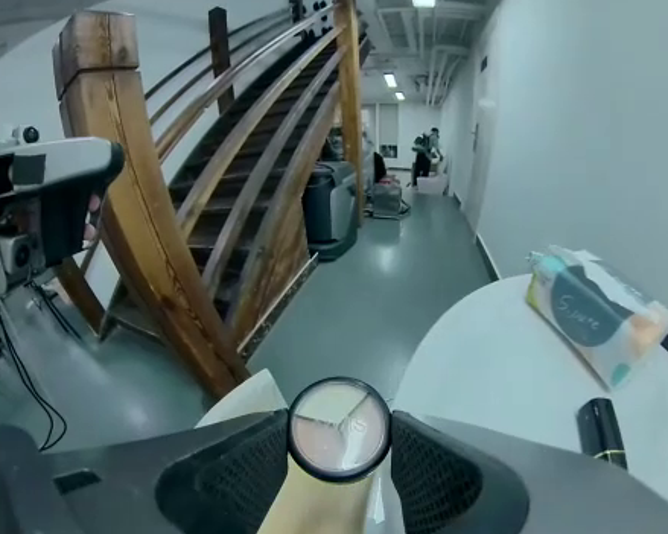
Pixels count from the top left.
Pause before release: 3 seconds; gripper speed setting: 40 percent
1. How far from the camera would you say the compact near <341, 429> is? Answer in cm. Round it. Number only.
8
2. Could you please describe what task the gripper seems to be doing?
The gripper seems to be picking up or holding a round makeup compact over a white table.
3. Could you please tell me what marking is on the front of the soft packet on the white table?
The text "S.pure"
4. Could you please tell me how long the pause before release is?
3 seconds
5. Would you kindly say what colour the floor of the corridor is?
The floor is a grey-green colour.
